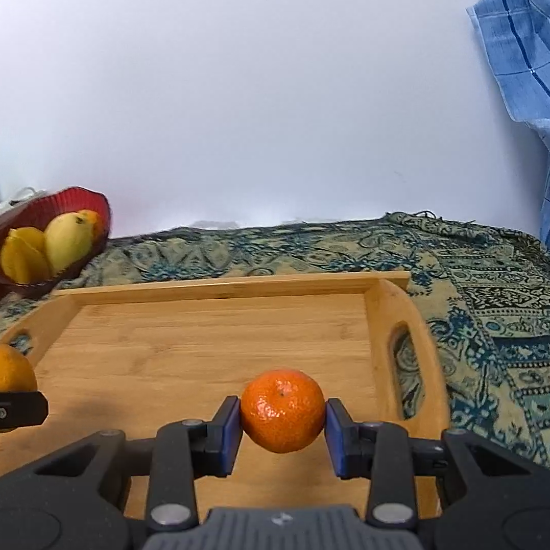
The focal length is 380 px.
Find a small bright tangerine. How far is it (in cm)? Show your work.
Position in the image: (283, 410)
Opposite edges: (283, 368), (283, 454)
Apparent size = 454 - 368 = 86 px
Real size ~ 3.2 cm
Distance from the camera = focal length * real size / apparent size = 380 * 3.2 / 86 = 14.1 cm
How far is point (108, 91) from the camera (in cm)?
56.5
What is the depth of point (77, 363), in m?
0.295
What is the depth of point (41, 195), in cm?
65.4
